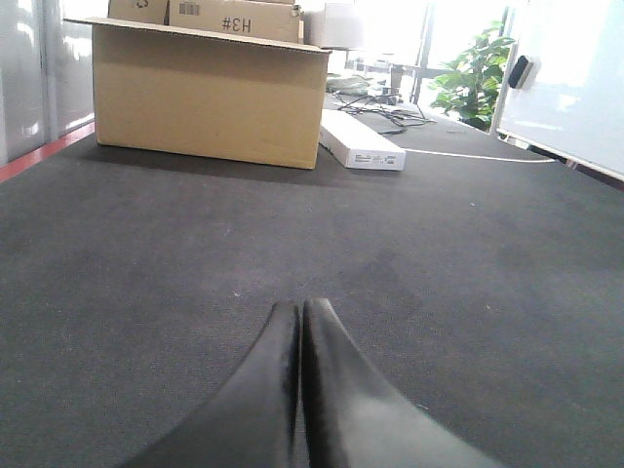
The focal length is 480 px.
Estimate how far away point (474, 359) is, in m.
0.440
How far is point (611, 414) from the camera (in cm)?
38.9
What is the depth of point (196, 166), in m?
0.938
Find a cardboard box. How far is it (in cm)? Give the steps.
Location: (187, 92)
Edge pixels: (94, 80), (321, 107)
Apparent size = sqrt((321 - 94)^2 + (107 - 80)^2) = 229 px
Actual size: about 44.4 cm
Depth = focal length * actual size / apparent size = 480 * 44.4 / 229 = 93.1 cm
